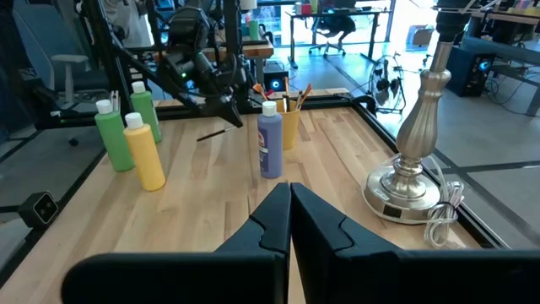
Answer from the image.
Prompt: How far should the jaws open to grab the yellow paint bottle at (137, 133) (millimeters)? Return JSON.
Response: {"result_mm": 44}

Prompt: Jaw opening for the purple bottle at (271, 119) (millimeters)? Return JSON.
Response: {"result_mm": 46}

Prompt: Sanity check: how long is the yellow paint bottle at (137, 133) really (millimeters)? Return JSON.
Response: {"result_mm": 162}

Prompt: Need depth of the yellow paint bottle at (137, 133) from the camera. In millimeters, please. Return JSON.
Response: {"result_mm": 501}

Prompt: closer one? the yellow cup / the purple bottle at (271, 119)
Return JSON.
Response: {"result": "purple bottle"}

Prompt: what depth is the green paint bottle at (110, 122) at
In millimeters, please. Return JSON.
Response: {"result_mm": 570}

